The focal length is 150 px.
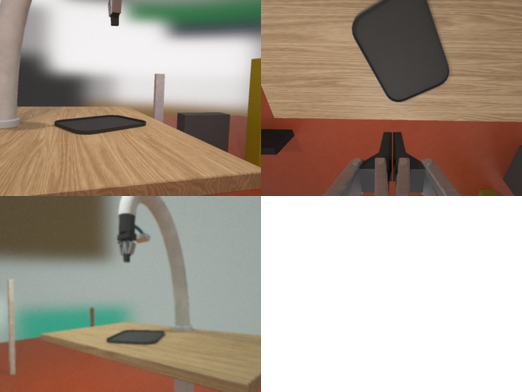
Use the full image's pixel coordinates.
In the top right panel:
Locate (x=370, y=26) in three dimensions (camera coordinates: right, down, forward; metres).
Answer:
(-0.051, -0.175, 0.359)

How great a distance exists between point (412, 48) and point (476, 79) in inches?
7.95

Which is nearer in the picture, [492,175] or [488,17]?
[488,17]

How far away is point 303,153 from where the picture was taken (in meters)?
1.56

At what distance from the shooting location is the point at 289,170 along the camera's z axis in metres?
1.68

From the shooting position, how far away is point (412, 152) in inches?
60.01

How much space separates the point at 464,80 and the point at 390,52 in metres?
0.22

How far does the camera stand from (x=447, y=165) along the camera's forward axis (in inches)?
62.81

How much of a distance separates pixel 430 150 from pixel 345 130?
0.88 metres

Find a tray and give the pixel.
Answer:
[402,47]

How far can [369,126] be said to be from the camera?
4.563 ft

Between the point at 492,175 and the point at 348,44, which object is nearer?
the point at 348,44

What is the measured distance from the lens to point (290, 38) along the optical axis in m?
0.38

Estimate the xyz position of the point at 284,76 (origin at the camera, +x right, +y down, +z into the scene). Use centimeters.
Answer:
(-31.0, -6.1, 42.3)

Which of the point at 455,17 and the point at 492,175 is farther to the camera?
the point at 492,175

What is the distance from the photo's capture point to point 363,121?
4.476 ft

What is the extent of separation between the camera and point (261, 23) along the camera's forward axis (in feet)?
1.19

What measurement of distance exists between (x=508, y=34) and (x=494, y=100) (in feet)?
0.61
